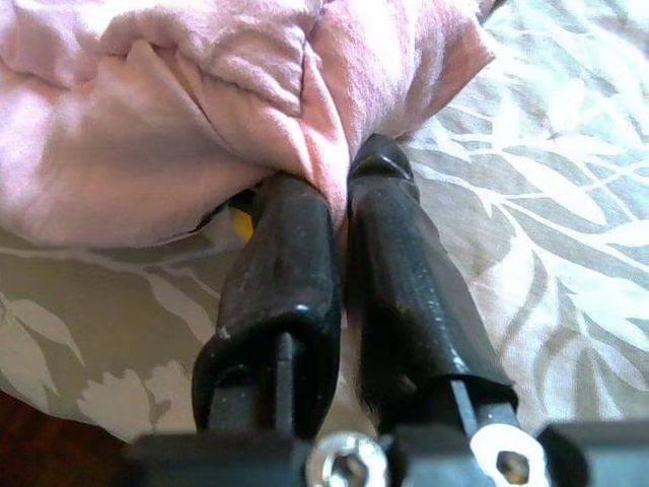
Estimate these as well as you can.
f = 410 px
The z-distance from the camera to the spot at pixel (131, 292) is 5.8 in.
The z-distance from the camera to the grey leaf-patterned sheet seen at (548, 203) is 5.8 in.
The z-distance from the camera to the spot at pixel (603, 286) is 5.4 in.
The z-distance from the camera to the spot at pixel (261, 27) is 3.0 in.
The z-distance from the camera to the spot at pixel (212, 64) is 3.1 in.
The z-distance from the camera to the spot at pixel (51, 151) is 4.7 in.
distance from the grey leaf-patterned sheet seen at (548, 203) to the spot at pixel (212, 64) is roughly 5.0 in
